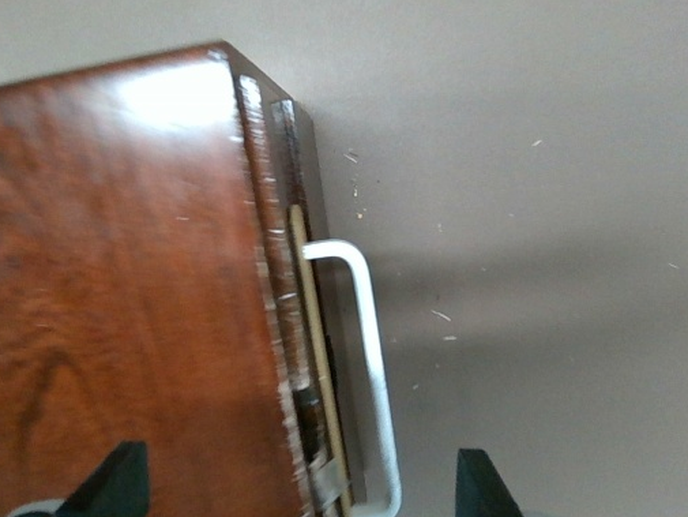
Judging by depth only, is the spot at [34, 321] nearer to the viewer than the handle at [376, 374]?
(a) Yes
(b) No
a
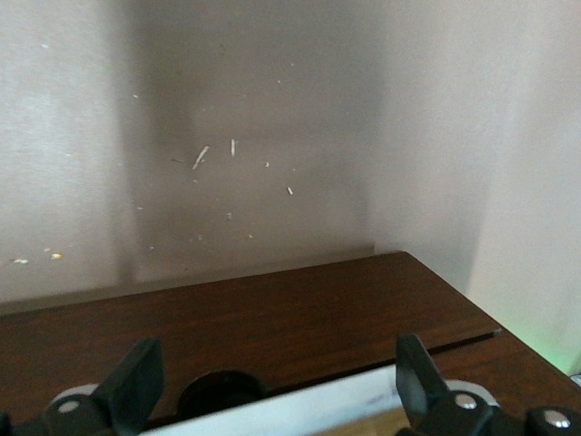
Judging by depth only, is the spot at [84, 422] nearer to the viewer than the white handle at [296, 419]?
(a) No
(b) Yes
b
